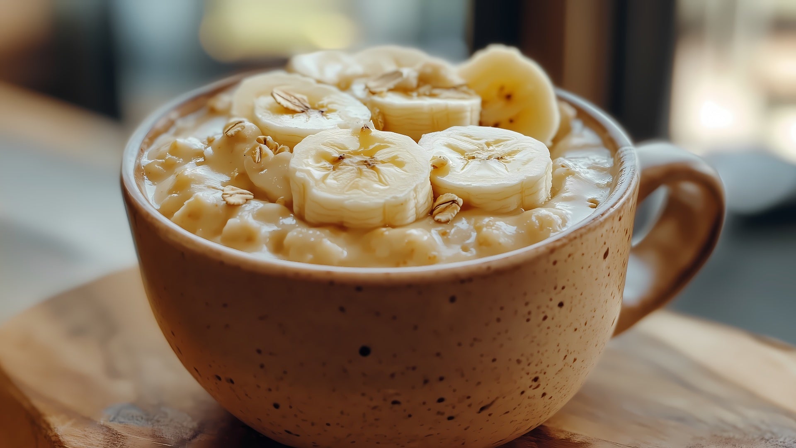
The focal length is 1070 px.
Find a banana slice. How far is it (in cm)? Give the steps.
Pixel: (360, 179)
Edge pixels: (290, 174), (429, 183)
Size in the image = √((429 − 290)² + (183 − 174)²) = 139 px
Actual size ≈ 3.1 cm
Depth = focal length × actual size / size in the image = 1070 × 3.1 / 139 = 23.9 cm
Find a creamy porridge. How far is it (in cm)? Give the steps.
Pixel: (379, 162)
Edge pixels: (141, 168), (609, 152)
Size in the image = √((609 − 141)² + (168 − 152)²) = 468 px
Actual size ≈ 11.1 cm
Depth = focal length × actual size / size in the image = 1070 × 11.1 / 468 = 25.4 cm
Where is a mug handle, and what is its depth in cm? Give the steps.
Pixel: (671, 228)
Edge pixels: (622, 332), (692, 154)
Size in the image = √((692 − 622)² + (332 − 154)²) = 191 px
Actual size ≈ 5.2 cm
Depth = focal length × actual size / size in the image = 1070 × 5.2 / 191 = 29.1 cm
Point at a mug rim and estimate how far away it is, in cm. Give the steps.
Pixel: (371, 273)
Edge pixels: (128, 205), (617, 205)
Size in the image = 617 − 128 = 489 px
Actual size ≈ 10.4 cm
Depth = focal length × actual size / size in the image = 1070 × 10.4 / 489 = 22.8 cm
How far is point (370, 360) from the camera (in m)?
0.222
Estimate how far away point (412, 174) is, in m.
0.242
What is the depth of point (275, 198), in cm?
24.8
